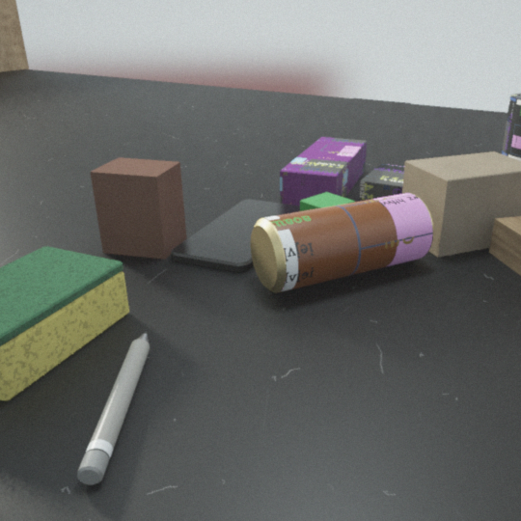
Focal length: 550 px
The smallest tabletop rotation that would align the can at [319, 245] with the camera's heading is 67 deg.
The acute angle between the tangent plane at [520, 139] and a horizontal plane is 89 deg.
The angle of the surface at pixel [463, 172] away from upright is 90 deg.
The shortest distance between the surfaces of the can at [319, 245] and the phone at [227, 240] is 1.2 centimeters.
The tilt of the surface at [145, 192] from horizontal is 90 deg.
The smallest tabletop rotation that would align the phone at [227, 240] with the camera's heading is 25 deg.
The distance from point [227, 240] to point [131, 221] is 7.6 centimeters.
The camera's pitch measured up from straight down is 65 deg.
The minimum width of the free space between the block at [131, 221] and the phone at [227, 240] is 0.4 centimeters.
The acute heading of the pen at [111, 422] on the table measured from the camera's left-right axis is 89 deg.
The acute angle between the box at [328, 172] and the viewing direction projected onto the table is 21 deg.
